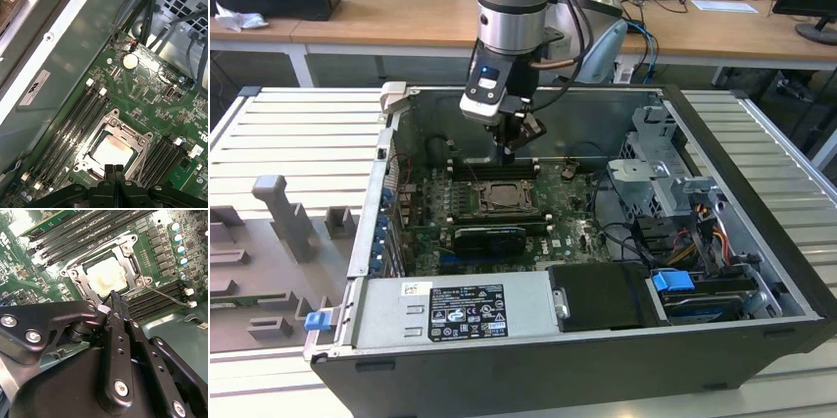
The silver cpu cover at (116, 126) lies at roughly 23.0 centimeters from the camera.
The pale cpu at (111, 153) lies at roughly 22.5 centimeters from the camera.
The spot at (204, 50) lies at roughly 17.3 centimeters from the camera.
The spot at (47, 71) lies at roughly 12.3 centimeters from the camera.
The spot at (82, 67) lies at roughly 20.5 centimeters from the camera.
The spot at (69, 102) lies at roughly 23.3 centimeters from the camera.
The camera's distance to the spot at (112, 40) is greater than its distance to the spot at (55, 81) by 6.9 centimeters.
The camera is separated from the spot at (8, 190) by 23.3 centimeters.
